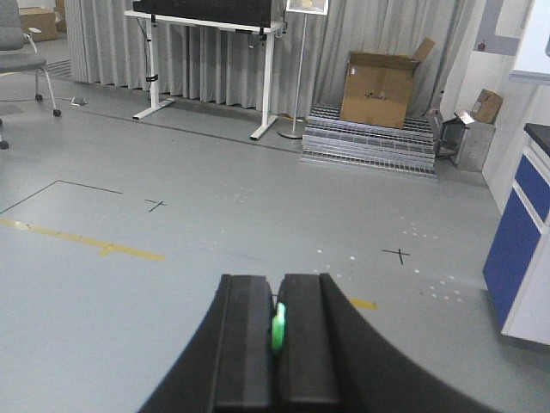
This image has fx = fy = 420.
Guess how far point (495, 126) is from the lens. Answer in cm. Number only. 301.0
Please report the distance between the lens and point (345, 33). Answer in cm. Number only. 358.4
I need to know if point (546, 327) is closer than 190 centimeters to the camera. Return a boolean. true
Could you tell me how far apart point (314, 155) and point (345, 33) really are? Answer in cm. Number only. 120.1
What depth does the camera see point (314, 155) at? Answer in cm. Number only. 311.6
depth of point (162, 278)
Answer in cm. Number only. 176.7
